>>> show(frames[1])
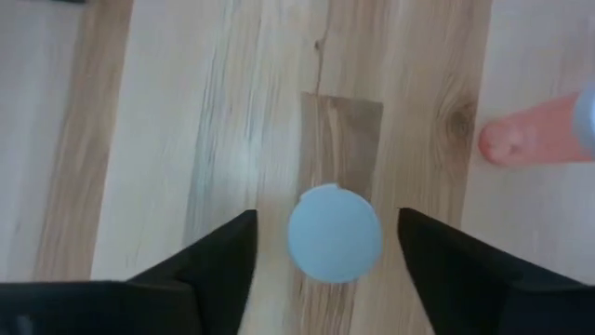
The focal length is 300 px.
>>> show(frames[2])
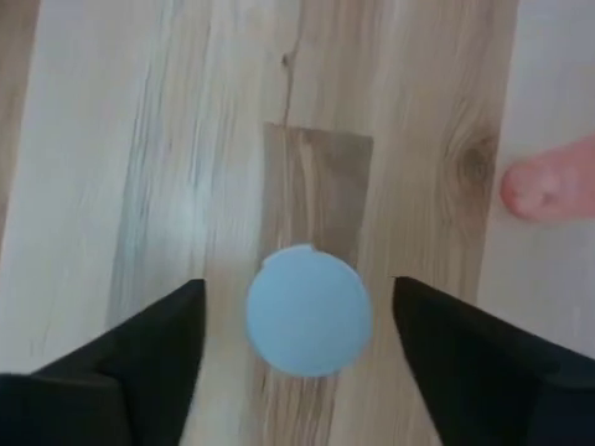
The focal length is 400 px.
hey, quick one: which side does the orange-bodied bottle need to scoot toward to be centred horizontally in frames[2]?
left
